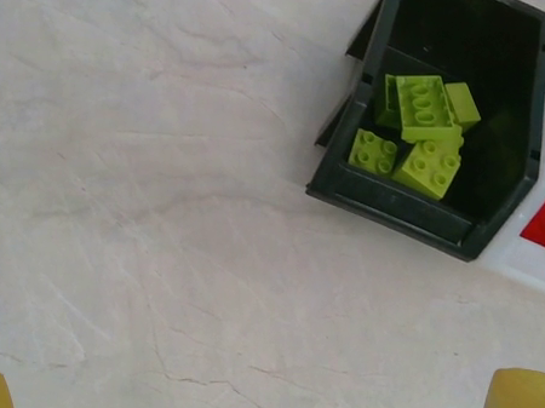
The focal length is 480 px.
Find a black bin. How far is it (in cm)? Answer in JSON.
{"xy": [437, 22], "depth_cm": 35.3}
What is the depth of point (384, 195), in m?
0.295
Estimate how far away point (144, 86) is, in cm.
33.3
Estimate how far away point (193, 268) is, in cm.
29.7
